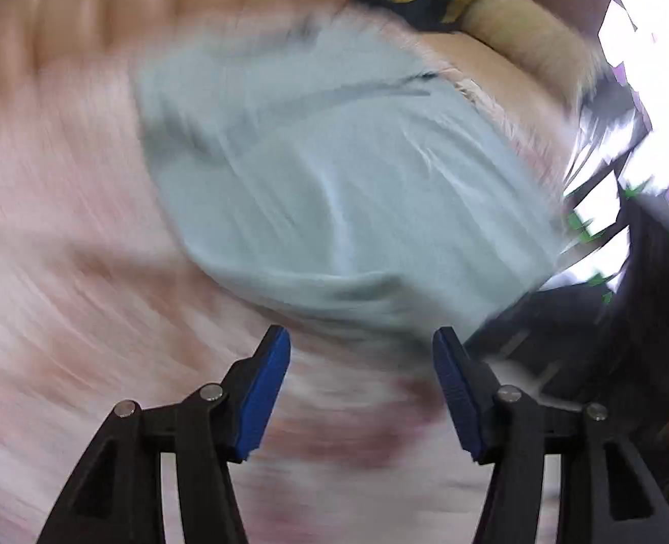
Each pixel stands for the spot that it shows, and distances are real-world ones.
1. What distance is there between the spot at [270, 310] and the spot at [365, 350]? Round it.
~6 cm.
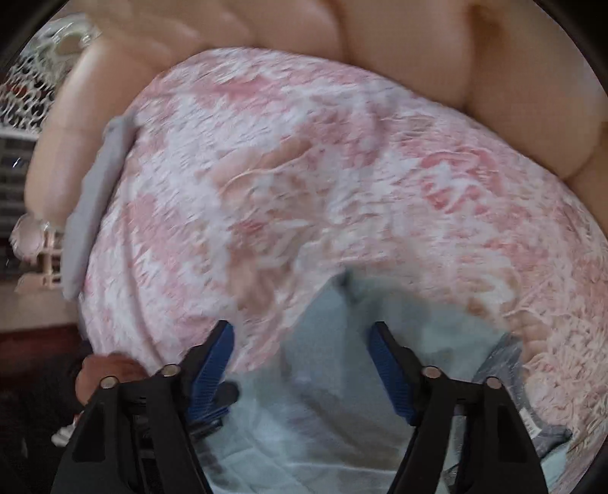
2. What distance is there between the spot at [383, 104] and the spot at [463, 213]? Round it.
~11 cm.
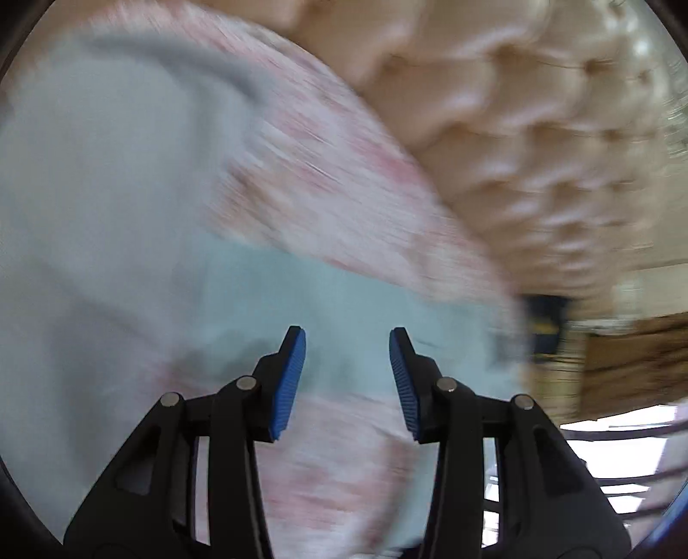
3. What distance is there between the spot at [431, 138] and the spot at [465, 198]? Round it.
~15 cm.
